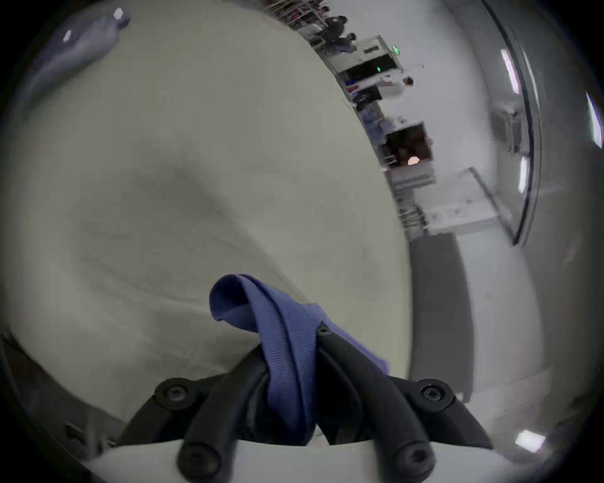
1. Say whether point (248, 338) is located less than 2.7 in from the camera that shot this.
(A) No
(B) Yes
(A) No
2. How much distance separates the camera from point (408, 275)?
(A) 43.9 in
(B) 21.9 in
(A) 43.9 in
3. Which one's further back, point (314, 186) or point (413, 284)?
(A) point (413, 284)
(B) point (314, 186)
(A) point (413, 284)
4. How far away from the viewer does point (421, 132) sit?
(A) 380.3 in
(B) 193.6 in
(C) 98.6 in
(B) 193.6 in
5. Report the depth value at point (299, 129).
(A) 13.8 in
(B) 6.8 in
(A) 13.8 in
6. How far into the scene is point (173, 203), counting from the camera?
(A) 5.6 in
(B) 2.7 in
(A) 5.6 in
7. Taking depth into account, what's the distance between point (314, 186) and point (173, 203)?
(A) 10.3 in
(B) 6.5 in
(C) 16.3 in
(A) 10.3 in
